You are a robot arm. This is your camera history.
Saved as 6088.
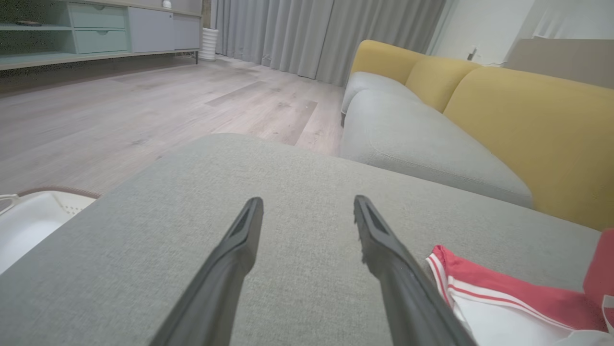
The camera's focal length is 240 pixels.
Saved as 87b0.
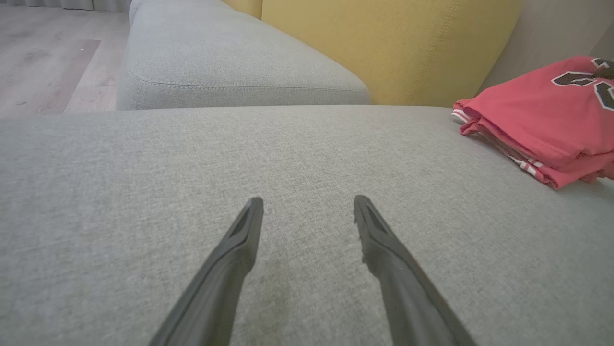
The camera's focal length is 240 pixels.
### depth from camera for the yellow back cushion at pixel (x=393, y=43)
The camera sees the yellow back cushion at pixel (x=393, y=43) at a depth of 58.6 cm.

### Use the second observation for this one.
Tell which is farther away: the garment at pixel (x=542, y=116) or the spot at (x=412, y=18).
Comparing the garment at pixel (x=542, y=116) with the spot at (x=412, y=18), the object at greater depth is the spot at (x=412, y=18).

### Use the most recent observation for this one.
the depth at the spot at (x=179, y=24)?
The range from the camera to the spot at (x=179, y=24) is 62.8 cm.

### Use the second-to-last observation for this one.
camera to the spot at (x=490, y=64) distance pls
From where the picture was taken, the spot at (x=490, y=64) is about 168.4 cm away.

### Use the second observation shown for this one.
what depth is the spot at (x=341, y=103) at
The spot at (x=341, y=103) lies at roughly 55.4 cm from the camera.

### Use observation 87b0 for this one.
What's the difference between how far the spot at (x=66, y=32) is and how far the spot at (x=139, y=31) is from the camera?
Seen from the camera, the spot at (x=66, y=32) lies further off than the spot at (x=139, y=31) by about 100.0 cm.

